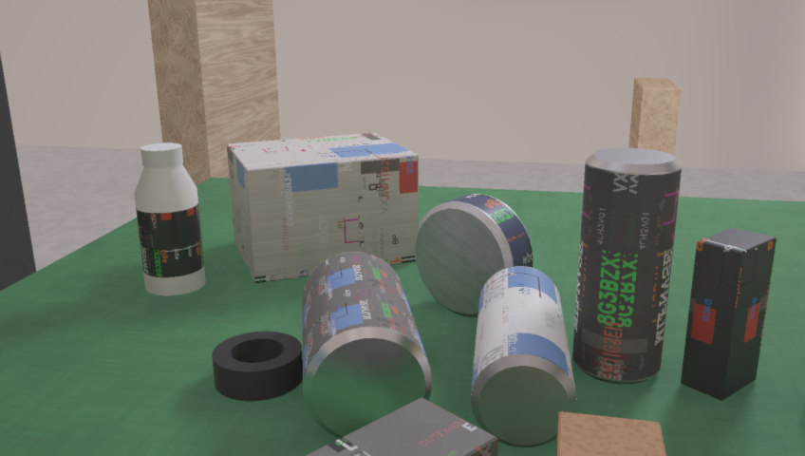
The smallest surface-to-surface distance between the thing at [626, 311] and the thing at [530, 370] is 7 mm.
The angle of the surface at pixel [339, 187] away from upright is 0 degrees.
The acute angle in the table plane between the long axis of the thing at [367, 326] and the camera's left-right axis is 83 degrees.
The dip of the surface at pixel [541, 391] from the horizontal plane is 90 degrees.
